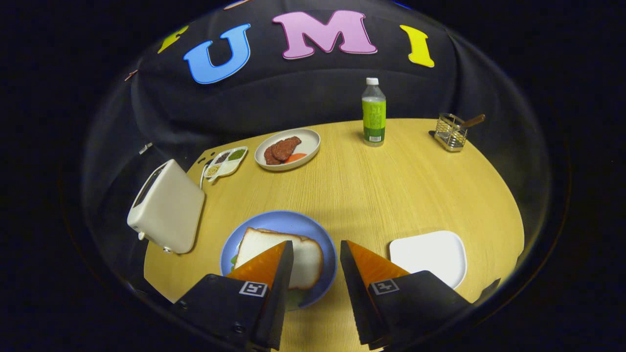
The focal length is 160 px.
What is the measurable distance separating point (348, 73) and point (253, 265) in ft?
2.16

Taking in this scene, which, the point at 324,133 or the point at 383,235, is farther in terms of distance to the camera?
the point at 324,133

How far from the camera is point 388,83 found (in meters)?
0.47

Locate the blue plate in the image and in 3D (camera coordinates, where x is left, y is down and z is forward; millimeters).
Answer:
(323,239), at (-8, 98, 225)

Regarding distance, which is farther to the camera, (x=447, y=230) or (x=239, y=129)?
(x=239, y=129)

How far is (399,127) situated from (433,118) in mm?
343

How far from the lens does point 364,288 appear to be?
71mm

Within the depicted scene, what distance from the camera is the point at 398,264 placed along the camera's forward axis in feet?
0.61

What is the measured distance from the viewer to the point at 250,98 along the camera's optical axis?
1.695ft

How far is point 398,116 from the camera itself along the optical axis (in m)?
0.59

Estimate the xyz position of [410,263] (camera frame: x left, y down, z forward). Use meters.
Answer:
(-0.138, 0.139, 0.180)

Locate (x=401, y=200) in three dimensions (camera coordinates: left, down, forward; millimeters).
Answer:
(-161, 39, 277)

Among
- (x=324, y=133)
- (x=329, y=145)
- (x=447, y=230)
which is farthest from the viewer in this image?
(x=324, y=133)

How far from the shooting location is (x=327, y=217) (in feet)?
0.94

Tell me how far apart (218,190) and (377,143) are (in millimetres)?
465

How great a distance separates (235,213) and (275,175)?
0.485 ft

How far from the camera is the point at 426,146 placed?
0.38 metres

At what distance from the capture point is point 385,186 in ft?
1.02
